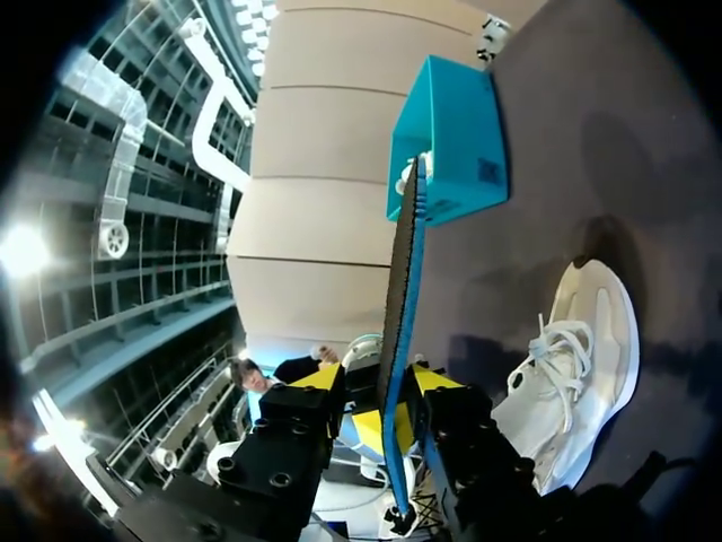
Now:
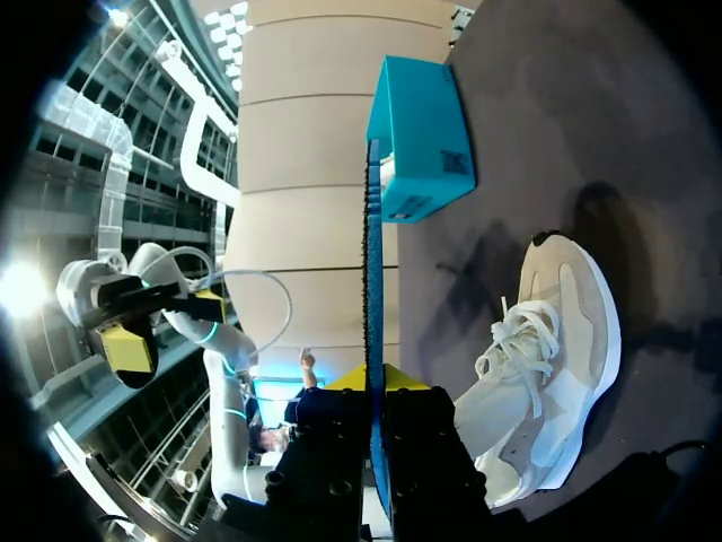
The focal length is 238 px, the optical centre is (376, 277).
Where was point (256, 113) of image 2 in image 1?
[277, 98]
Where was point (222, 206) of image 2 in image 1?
[229, 188]
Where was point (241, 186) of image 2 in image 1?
[253, 171]
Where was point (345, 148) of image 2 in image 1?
[363, 143]
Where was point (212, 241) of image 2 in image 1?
[216, 222]
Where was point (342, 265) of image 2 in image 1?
[350, 261]
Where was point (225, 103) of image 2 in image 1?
[243, 86]
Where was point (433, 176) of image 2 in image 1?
[468, 183]
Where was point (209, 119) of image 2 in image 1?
[225, 100]
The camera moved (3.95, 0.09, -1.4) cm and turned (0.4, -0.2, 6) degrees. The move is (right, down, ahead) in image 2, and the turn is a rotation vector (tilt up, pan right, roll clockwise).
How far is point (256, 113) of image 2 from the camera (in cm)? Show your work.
Match in image 1: (277, 98)
Lens distortion: too large to triangulate
Estimated depth ≈ 140.4 cm
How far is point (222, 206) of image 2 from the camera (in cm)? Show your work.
Match in image 1: (229, 188)
Lens distortion: too large to triangulate
Estimated depth ≈ 517.9 cm
